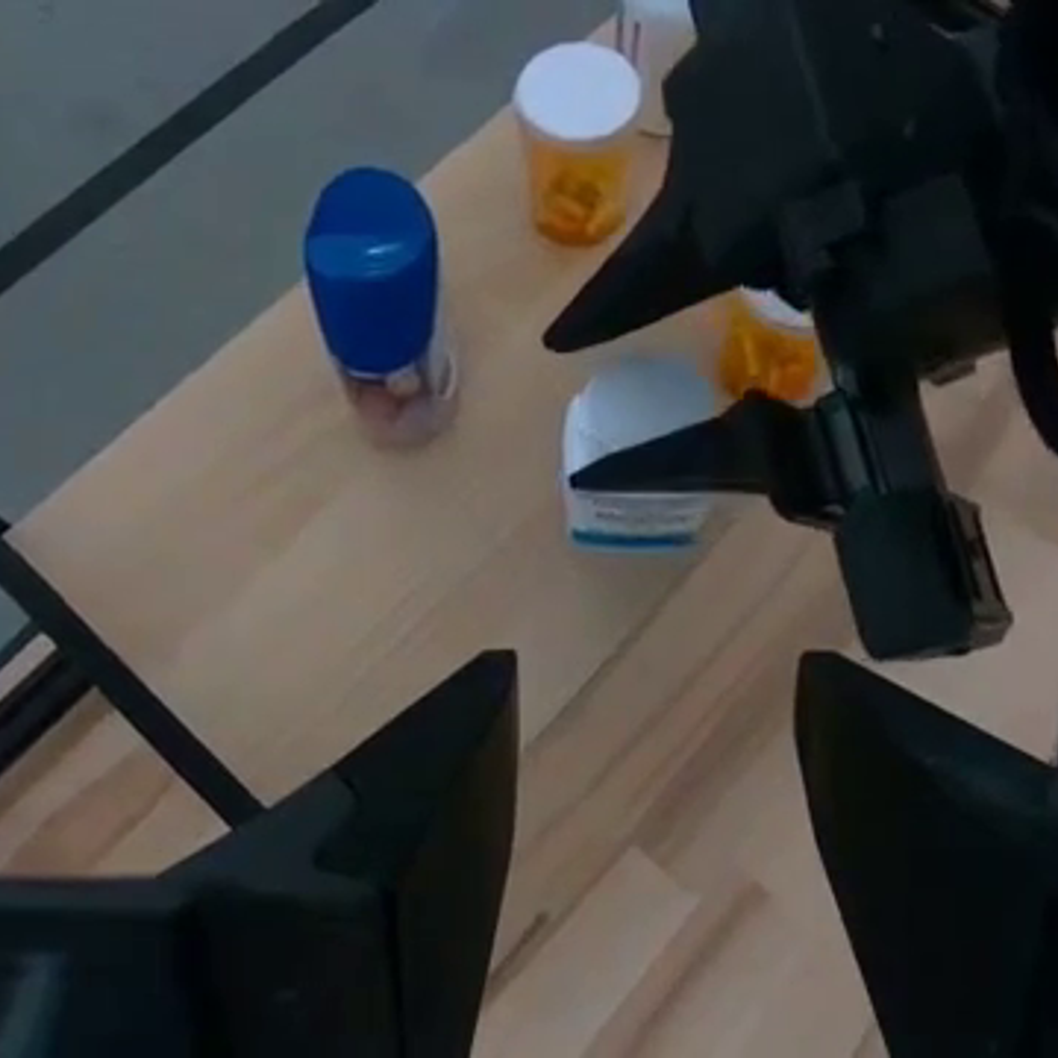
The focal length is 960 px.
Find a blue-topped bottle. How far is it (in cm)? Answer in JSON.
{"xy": [374, 251], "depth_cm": 28.5}
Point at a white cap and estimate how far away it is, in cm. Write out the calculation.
Pixel: (574, 89)
Endpoints: (515, 94), (639, 94)
Span in the image = 639 − 515 = 124 px
Physical span ≈ 4.4 cm
Distance from the camera = focal length × physical span / span in the image = 960 × 4.4 / 124 = 34.1 cm
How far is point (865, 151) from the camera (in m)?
0.173
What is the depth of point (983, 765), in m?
0.076
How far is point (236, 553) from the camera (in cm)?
34.6
